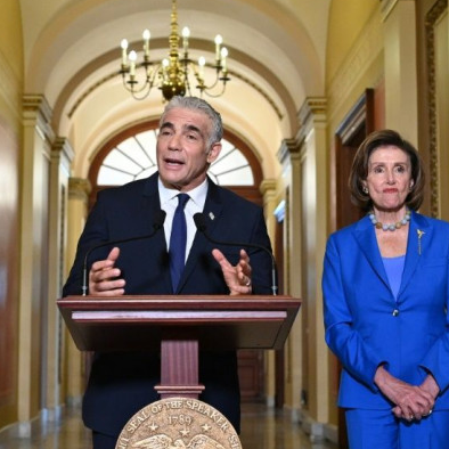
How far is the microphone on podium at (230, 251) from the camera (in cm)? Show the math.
Opposite edges: (251, 203), (251, 294)
True size ~ 21.9 cm
Apparent size = 294 - 203 = 91 px
Focal length ~ 990 px
Depth = focal length * true size / apparent size = 990 * 21.9 / 91 = 238.3 cm
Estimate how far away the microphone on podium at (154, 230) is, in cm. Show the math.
Opposite edges: (81, 285), (165, 211)
True size ~ 26.8 cm
Apparent size = sqrt((165 - 81)**2 + (285 - 211)**2) = 112 px
Depth = focal length * true size / apparent size = 990 * 26.8 / 112 = 236.9 cm
